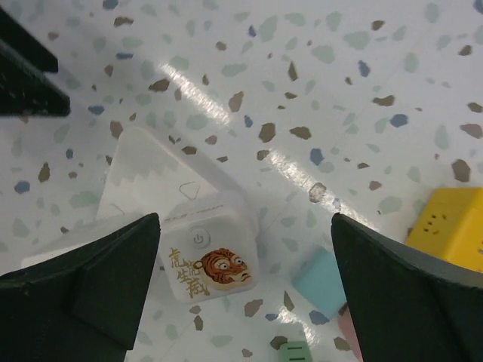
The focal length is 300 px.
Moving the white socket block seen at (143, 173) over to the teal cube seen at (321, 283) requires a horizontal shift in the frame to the right.
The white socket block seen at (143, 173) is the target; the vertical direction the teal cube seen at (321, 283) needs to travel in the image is up.
